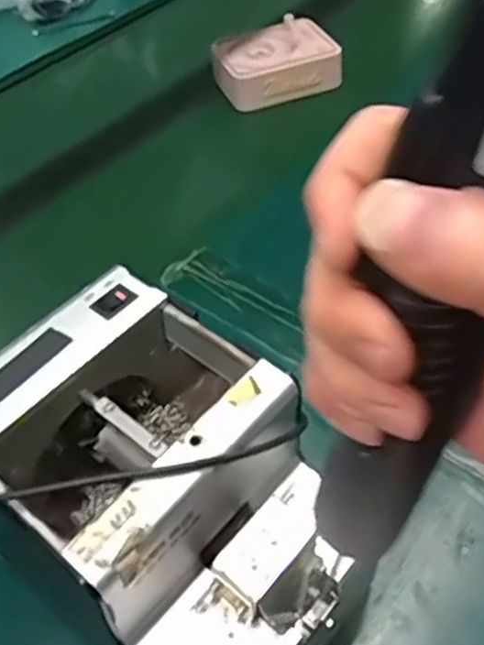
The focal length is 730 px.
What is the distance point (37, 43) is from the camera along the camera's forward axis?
0.945 metres

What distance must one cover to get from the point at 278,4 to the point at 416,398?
3.704ft

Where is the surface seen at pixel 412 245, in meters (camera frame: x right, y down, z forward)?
(0.034, -0.015, 0.144)

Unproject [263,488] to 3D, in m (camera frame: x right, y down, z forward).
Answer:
(0.011, 0.081, 0.364)

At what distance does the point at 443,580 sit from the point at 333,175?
12.14 inches

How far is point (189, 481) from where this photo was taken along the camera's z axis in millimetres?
305

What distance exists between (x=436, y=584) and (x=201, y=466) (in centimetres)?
18.6

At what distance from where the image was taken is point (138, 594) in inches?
13.27

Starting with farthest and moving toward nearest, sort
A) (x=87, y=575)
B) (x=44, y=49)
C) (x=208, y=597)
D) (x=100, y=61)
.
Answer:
(x=100, y=61) > (x=44, y=49) > (x=208, y=597) > (x=87, y=575)

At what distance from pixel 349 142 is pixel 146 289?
0.670 feet

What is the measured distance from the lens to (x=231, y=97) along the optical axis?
778 mm

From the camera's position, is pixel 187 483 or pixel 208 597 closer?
pixel 187 483

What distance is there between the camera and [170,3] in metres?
1.088

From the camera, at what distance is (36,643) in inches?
16.33

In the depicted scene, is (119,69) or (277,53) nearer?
(277,53)

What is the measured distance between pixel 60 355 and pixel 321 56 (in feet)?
1.769

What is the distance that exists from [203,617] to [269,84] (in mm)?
582

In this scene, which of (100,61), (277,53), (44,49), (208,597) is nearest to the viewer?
(208,597)

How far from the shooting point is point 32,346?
350mm

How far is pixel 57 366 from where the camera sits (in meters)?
0.347

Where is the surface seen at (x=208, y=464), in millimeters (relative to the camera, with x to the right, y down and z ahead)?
(-14, 59, 309)

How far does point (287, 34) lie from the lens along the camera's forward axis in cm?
79.4
